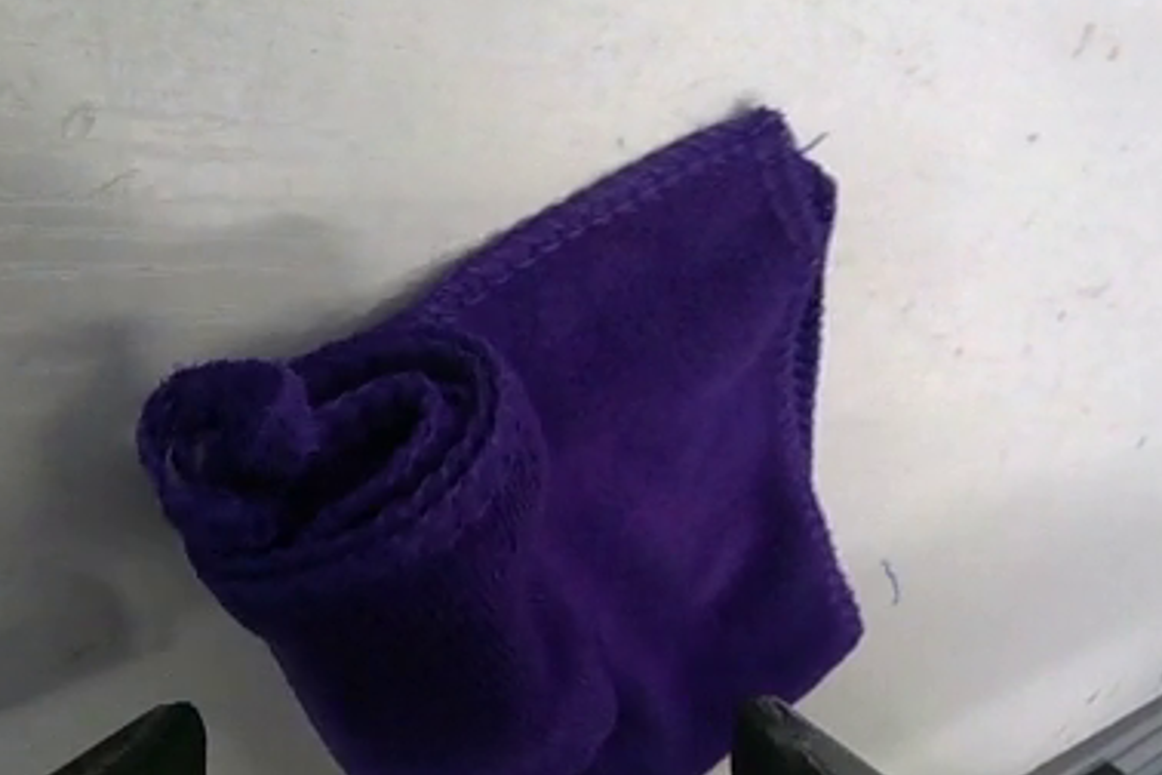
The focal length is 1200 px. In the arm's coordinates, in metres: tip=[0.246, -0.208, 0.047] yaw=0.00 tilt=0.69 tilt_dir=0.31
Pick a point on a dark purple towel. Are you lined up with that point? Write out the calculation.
Dark purple towel: pixel (573, 395)
Spot straight below the gripper: (444, 686)
Error right in the image: about 0.043 m
Error up in the image: about 0.014 m
Image right, in the arm's axes = (cos(yaw), sin(yaw)) = (cos(0.00), sin(0.00)) = (1.000, 0.000)
Image up, in the arm's axes = (-sin(yaw), cos(yaw)) = (0.000, 1.000)
Move = error right * image right + error up * image up = 0.043 * (1.000, 0.000) + 0.014 * (0.000, 1.000) = (0.043, 0.014) m
New position = tip + move = (0.246, -0.208) + (0.043, 0.014) = (0.289, -0.194) m
Length of the move = sqrt(0.043^2 + 0.014^2) = 0.045 m
Lined up (within 0.02 m)? 0.045 >= 0.02, so no
